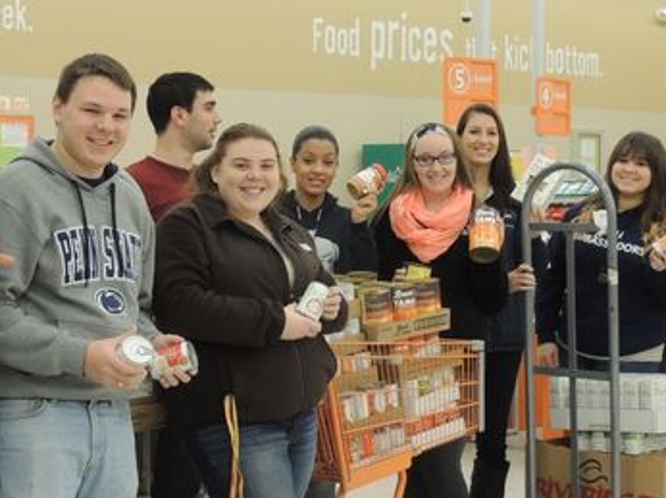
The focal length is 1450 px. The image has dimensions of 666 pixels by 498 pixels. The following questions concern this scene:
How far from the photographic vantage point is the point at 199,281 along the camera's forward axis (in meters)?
3.58

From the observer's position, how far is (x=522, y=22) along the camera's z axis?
53.0ft

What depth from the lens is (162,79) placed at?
4473mm

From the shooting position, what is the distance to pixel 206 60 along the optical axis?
1289cm

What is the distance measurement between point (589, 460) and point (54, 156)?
273 centimetres

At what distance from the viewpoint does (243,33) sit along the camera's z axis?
13189mm

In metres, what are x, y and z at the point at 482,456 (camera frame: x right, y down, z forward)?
(0.56, 0.79, 5.48)

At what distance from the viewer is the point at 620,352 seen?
543cm

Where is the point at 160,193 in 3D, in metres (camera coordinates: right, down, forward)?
(-0.52, -0.17, 4.31)

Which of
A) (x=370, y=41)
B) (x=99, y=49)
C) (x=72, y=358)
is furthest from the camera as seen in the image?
(x=370, y=41)

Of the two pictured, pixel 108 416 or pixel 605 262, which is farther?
pixel 605 262

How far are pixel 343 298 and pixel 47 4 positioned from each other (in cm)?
832

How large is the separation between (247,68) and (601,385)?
27.7 ft

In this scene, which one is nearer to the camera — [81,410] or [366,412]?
[81,410]

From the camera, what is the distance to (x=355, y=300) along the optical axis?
4382mm

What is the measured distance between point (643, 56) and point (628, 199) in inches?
512

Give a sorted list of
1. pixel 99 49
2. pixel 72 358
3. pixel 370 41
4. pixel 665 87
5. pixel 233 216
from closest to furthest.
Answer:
pixel 72 358 < pixel 233 216 < pixel 99 49 < pixel 370 41 < pixel 665 87

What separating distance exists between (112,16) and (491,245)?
8.04 meters

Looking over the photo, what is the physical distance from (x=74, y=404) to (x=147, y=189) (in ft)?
4.08

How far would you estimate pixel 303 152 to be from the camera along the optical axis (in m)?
5.59

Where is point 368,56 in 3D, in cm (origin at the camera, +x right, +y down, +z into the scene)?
(35, -190, 1440)

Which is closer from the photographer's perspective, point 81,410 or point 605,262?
point 81,410

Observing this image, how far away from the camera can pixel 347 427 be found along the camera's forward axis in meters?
4.15
